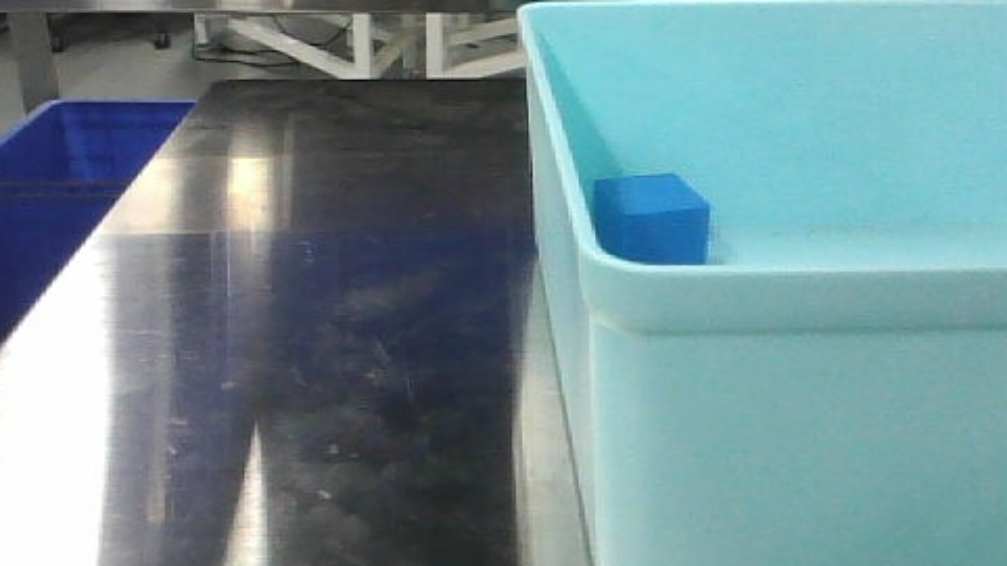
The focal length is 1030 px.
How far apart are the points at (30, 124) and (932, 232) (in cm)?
124.4
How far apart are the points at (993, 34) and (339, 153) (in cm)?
40.9
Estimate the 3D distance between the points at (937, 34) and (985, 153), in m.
0.06
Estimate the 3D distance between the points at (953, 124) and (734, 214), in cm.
9.8
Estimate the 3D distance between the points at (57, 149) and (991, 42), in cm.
125.8
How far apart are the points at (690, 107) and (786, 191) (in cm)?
5.6
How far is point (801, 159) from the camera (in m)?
0.43
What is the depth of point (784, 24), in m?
0.42
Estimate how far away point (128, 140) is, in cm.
143.9
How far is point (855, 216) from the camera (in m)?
0.44
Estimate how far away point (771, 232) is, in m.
0.44
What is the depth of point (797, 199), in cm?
43.9
